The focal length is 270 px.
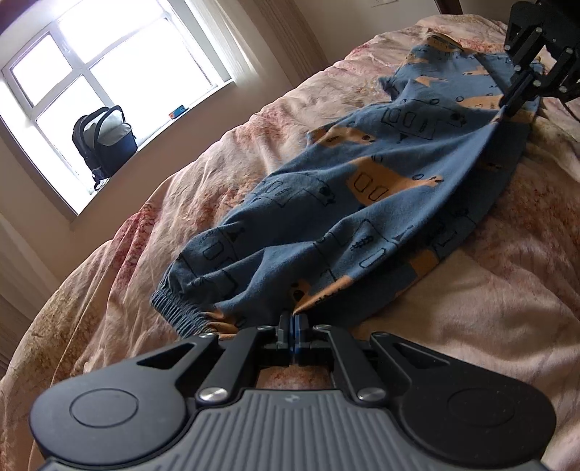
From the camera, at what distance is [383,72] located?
0.382 meters

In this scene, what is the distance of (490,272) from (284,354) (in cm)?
12.2

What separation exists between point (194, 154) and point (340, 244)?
155.7cm

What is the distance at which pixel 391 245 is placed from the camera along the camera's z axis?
15.7 cm

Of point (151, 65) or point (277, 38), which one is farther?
point (151, 65)

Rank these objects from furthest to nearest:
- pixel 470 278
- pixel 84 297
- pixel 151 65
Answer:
1. pixel 151 65
2. pixel 84 297
3. pixel 470 278

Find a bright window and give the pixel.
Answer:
(120,68)

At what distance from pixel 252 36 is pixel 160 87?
0.961 m

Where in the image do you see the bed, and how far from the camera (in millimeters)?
(181, 202), 348 millimeters

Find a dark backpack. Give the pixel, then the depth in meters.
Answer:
(105, 142), 1.223 meters

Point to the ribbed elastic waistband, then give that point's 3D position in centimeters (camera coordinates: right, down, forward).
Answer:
(178,312), at (-8.2, 4.5, 18.2)

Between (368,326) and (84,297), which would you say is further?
(84,297)

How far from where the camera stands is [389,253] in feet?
0.513

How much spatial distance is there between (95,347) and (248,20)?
1.775 metres

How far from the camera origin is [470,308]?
0.120 m

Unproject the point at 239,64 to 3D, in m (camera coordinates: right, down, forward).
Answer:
(-0.322, -1.148, 1.375)

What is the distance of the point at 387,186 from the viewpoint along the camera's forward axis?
0.203 m

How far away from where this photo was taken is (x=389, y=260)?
16.1cm

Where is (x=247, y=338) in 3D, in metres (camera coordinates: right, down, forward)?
(-0.015, 0.031, 0.091)

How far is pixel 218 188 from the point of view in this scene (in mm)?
322

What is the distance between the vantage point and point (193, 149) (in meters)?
1.472
